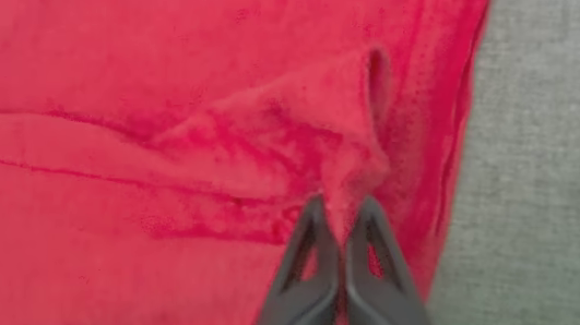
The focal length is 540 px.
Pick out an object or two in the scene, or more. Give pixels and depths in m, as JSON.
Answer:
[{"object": "garment", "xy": [74, 67], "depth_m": 0.158}]

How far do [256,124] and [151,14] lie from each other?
52mm

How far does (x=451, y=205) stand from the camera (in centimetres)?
12.3

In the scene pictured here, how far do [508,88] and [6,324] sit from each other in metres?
0.139

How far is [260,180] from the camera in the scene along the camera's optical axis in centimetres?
12.9

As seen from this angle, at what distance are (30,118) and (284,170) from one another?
75mm

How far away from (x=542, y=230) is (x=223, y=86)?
8.7 cm

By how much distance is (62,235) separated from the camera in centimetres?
14.3

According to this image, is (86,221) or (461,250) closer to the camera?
(461,250)

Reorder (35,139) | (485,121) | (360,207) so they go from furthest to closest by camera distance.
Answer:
(35,139)
(485,121)
(360,207)

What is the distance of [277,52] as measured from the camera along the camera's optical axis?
0.141 m

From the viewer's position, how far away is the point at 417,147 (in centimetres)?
12.5

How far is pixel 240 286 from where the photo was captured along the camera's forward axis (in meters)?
0.126

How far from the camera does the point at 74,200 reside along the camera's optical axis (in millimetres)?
144

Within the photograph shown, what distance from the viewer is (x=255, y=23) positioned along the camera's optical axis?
0.146 metres

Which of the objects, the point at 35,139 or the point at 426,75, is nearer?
the point at 426,75

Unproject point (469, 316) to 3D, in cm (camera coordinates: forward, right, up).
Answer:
(11.7, 4.0, -3.5)

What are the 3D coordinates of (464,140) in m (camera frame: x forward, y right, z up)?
(0.126, 0.042, 0.006)
